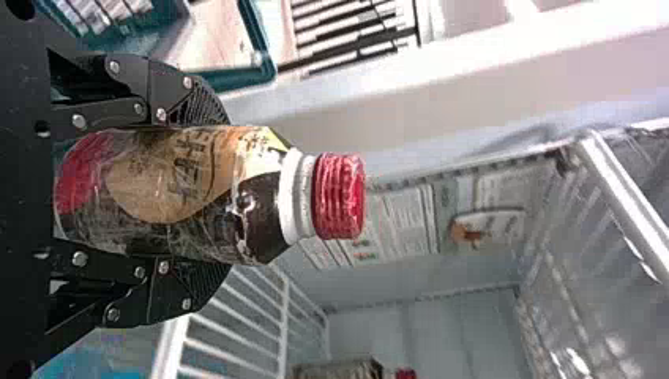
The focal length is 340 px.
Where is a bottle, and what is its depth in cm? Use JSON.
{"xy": [205, 193], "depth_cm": 11.9}
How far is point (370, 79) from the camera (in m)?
0.232
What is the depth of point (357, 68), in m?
0.239
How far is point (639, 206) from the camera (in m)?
0.181
